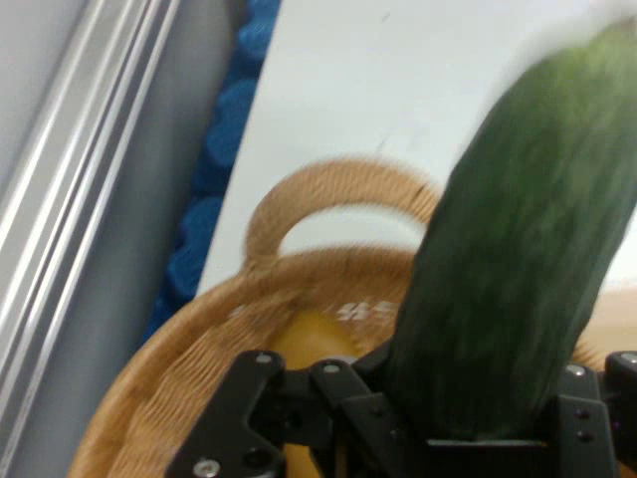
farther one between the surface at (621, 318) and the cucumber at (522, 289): surface at (621, 318)
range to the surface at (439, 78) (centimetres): 45.3
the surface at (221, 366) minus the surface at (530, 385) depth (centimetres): 20.9
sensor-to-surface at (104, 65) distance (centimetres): 54.1
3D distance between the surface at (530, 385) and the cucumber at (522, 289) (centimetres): 2.0
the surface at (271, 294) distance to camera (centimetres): 31.8
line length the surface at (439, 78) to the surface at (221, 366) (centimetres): 27.1
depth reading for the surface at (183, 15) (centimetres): 67.2
